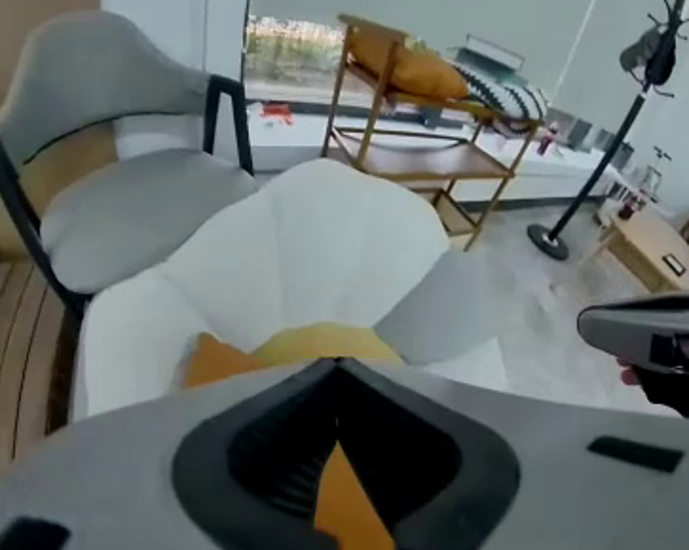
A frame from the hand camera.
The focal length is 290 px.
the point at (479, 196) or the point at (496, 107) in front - the point at (496, 107)
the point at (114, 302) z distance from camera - 0.366 meters
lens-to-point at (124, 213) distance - 0.439 meters
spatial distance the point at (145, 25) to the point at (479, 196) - 1.607 meters
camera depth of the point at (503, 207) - 1.634 meters
